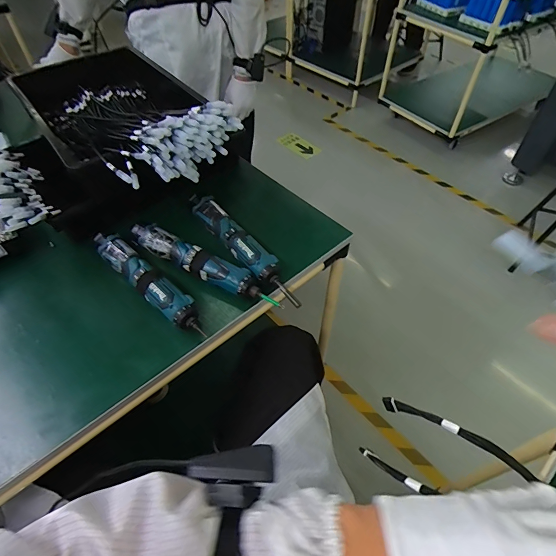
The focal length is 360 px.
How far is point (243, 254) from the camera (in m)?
0.61
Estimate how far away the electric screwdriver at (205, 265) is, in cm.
60.8
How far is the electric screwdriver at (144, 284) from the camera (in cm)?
57.9
